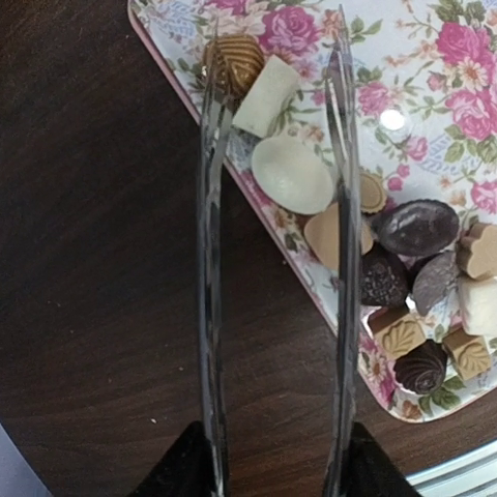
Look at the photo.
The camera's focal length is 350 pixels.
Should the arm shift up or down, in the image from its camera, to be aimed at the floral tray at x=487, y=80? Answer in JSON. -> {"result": "up"}
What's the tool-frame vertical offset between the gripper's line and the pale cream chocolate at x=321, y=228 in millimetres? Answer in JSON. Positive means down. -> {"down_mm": -35}
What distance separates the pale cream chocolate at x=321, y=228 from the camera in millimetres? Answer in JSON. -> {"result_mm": 155}
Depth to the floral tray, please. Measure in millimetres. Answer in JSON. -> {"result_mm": 136}
